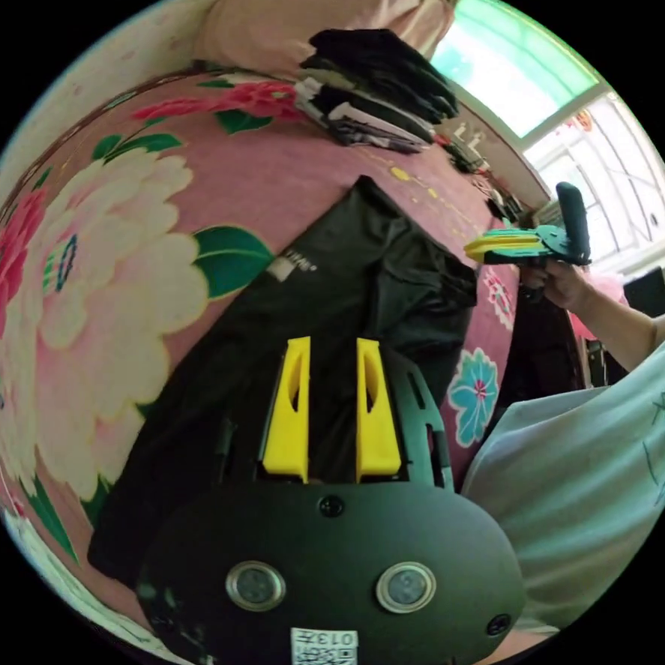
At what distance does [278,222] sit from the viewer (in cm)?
29.7

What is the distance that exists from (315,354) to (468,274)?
14.55 inches

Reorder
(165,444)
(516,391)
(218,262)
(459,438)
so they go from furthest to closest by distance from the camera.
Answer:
(516,391) → (459,438) → (218,262) → (165,444)

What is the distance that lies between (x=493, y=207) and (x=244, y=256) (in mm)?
1032

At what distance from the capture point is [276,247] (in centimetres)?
28.3

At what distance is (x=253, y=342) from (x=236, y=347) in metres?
0.020

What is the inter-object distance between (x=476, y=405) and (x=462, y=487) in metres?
0.161

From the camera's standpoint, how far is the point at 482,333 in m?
0.398

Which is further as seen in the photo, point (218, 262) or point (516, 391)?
point (516, 391)

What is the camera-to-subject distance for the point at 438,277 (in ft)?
1.191

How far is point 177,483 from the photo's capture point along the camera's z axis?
15.5 centimetres

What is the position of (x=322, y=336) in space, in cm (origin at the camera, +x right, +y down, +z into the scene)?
(-1.3, 0.4, 25.8)

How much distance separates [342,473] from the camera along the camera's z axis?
0.712ft

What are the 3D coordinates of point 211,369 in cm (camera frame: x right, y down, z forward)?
(-13.1, 3.8, 20.6)

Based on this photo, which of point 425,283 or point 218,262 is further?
point 425,283

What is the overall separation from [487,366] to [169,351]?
0.559 metres

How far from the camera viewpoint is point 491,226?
0.590m

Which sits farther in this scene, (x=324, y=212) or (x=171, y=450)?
(x=324, y=212)

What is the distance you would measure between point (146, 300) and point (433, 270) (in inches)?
18.19

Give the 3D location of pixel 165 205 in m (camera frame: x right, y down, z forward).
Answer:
(-0.273, -0.213, 0.246)

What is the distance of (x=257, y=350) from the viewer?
22.8cm

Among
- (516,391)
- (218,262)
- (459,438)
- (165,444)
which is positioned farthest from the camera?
(516,391)

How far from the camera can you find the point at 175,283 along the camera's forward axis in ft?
0.737
